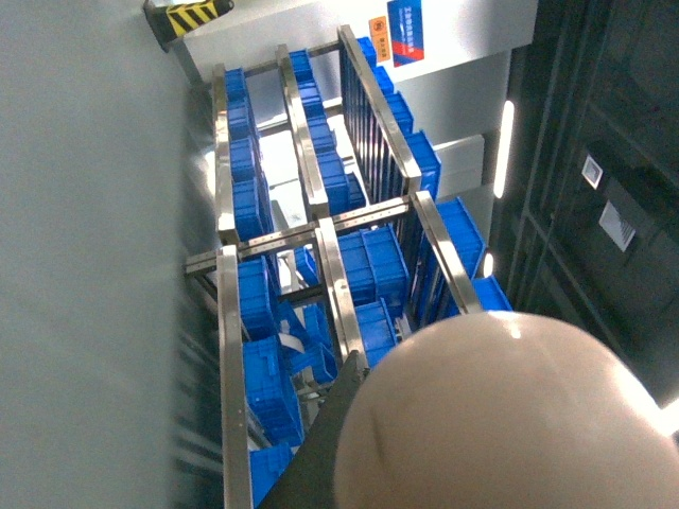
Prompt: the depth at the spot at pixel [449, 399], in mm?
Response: 75

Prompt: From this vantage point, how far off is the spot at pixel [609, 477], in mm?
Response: 64

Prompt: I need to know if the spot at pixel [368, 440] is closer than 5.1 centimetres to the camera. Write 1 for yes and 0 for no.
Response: 0

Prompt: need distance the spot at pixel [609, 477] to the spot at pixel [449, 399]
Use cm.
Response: 2.6

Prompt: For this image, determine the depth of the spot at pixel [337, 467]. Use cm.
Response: 8.2

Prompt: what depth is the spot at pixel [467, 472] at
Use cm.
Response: 6.7

